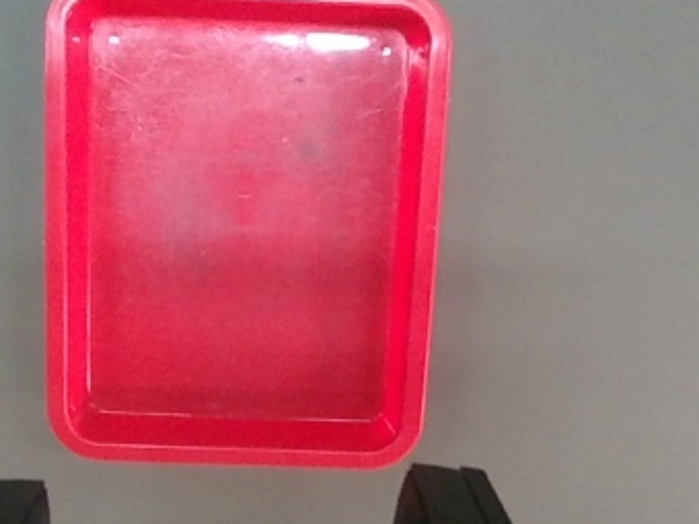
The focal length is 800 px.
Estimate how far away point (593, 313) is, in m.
0.579
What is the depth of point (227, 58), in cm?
54.6
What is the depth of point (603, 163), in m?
0.561
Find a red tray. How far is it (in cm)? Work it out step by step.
Location: (243, 130)
Edge pixels: (48, 214), (436, 230)
Apparent size = √((436 - 48)² + (230 - 214)²) = 388 px
Physical size ≈ 26.2 cm
Distance from the camera = focal length · physical size / apparent size = 800 · 26.2 / 388 = 54.0 cm
